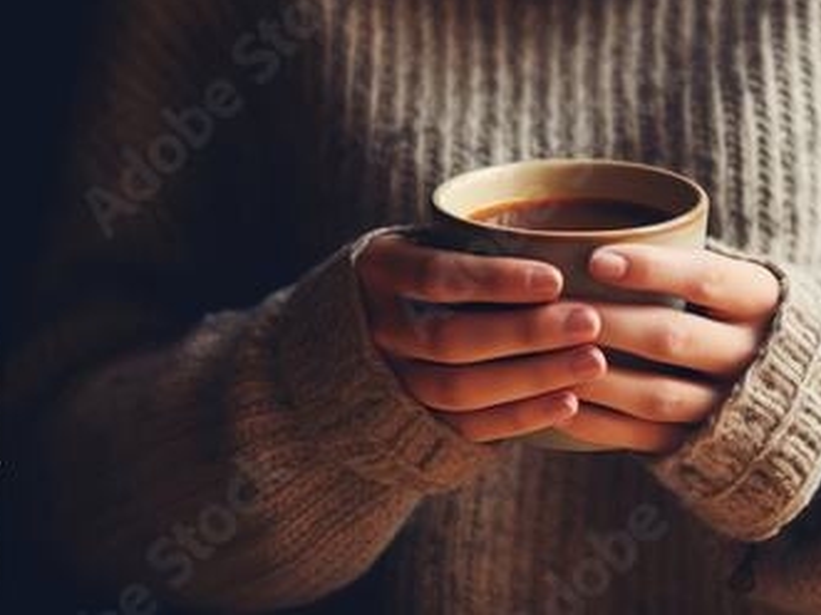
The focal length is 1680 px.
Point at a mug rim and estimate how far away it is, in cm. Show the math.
Position in the image: (574, 234)
Edges: (432, 199), (708, 204)
Size in the image = √((708 − 432)² + (204 − 199)²) = 276 px
Real size ≈ 9.1 cm
Distance = focal length × real size ÷ size in the image = 1680 × 9.1 ÷ 276 = 55.4 cm
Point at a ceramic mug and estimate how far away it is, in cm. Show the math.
Position in the image: (571, 229)
Edges: (432, 212), (703, 244)
Size in the image = √((703 − 432)² + (244 − 212)²) = 273 px
Real size ≈ 9.6 cm
Distance = focal length × real size ÷ size in the image = 1680 × 9.6 ÷ 273 = 59.1 cm
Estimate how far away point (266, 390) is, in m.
0.659
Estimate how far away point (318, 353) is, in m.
0.624
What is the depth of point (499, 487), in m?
0.729
